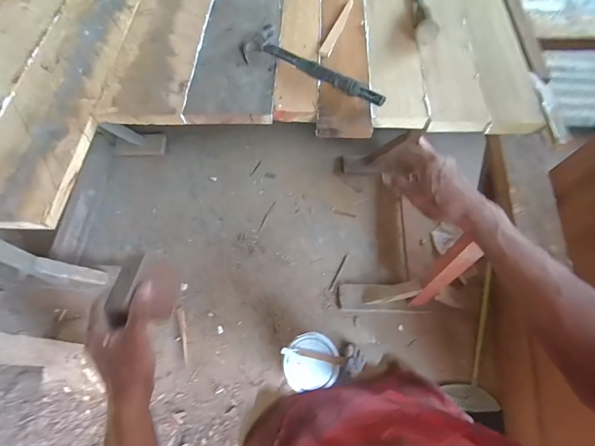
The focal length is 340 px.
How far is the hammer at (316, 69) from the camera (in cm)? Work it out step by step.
Edge pixels: (240, 49), (384, 96)
True size across the view ≈ 31.6 cm
Size in pixels = √((384 - 240)² + (96 - 49)²) = 151 px
Depth = focal length × true size / size in pixels = 340 × 31.6 / 151 = 71.2 cm
